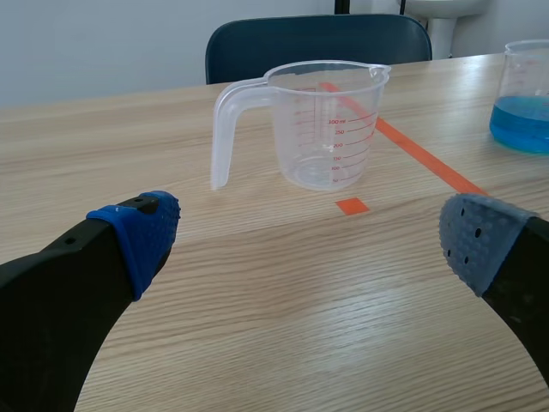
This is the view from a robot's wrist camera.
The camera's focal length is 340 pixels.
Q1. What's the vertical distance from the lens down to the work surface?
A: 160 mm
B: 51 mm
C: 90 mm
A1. A

